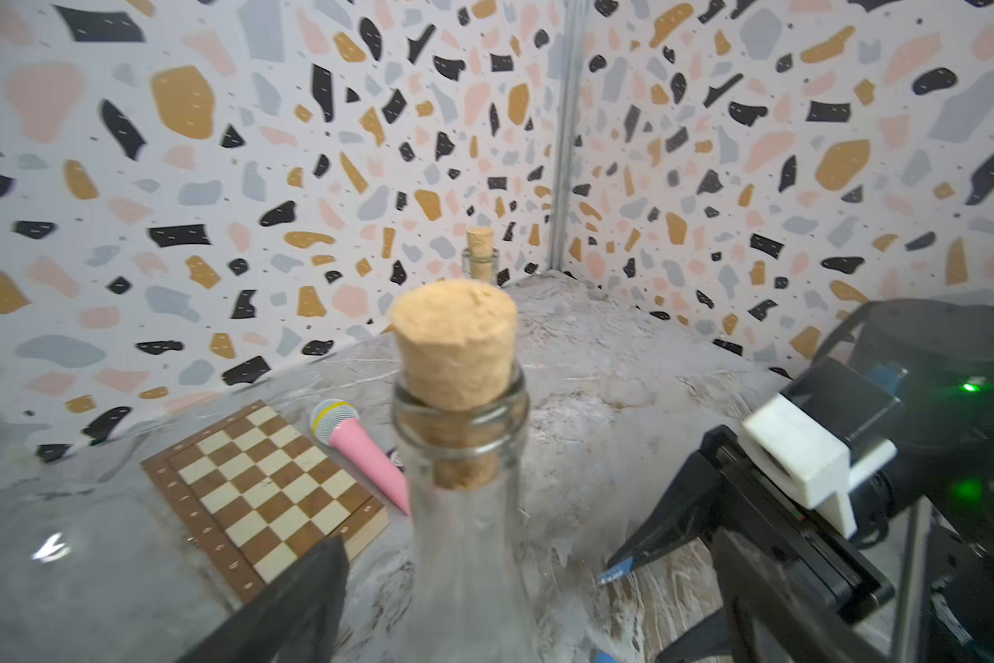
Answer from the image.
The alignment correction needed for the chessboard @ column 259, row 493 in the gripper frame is 26.8 cm left and 20.5 cm down.
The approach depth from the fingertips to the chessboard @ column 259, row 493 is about 20.6 cm.
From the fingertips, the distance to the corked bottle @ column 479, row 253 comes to 23.1 cm.
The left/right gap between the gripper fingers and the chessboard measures 26.8 cm left.
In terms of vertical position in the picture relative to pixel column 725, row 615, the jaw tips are further up.
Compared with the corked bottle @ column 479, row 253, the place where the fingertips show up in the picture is lower.
